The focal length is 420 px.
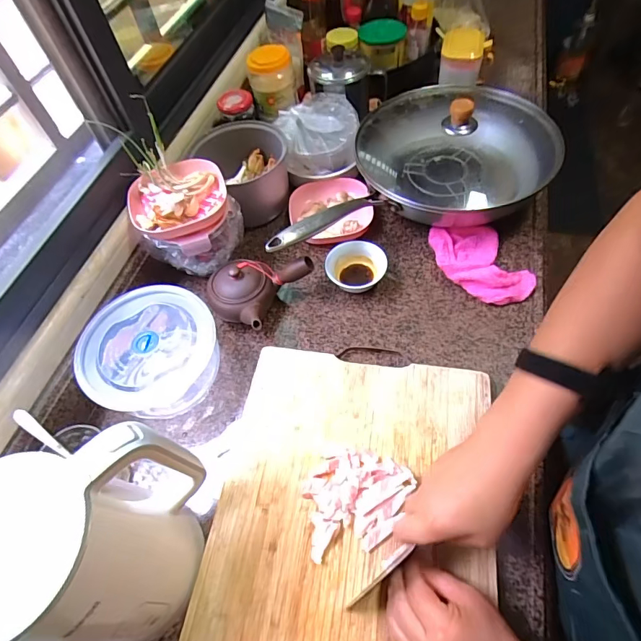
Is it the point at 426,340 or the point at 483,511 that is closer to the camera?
the point at 483,511

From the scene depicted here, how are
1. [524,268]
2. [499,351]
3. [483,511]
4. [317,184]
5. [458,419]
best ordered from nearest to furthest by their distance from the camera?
1. [483,511]
2. [458,419]
3. [499,351]
4. [524,268]
5. [317,184]

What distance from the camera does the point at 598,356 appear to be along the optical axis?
33.6 cm

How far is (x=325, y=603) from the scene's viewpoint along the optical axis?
437 mm

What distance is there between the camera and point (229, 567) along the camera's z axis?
0.458 metres

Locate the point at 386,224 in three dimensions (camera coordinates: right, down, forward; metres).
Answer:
(0.116, -0.169, 0.745)

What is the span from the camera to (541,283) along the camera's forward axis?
64.8 centimetres

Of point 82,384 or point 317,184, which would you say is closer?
point 82,384

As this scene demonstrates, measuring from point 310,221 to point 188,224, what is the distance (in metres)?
0.171

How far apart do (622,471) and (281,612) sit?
0.348m

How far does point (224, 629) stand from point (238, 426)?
21.7 cm

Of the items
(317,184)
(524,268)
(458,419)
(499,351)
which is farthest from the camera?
(317,184)

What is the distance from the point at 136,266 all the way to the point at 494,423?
548 mm

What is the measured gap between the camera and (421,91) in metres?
0.799

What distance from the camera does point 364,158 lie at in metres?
0.848

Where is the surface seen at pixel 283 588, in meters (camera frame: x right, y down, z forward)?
(-0.039, 0.283, 0.447)

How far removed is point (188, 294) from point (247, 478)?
26.6 cm

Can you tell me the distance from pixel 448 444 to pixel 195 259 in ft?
1.444

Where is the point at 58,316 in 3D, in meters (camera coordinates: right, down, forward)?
(-0.342, -0.005, 0.552)

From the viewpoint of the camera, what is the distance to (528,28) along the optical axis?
1.211 m

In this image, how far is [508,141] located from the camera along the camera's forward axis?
76.2cm

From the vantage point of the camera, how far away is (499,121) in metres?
0.758

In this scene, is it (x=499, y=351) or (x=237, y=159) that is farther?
(x=237, y=159)
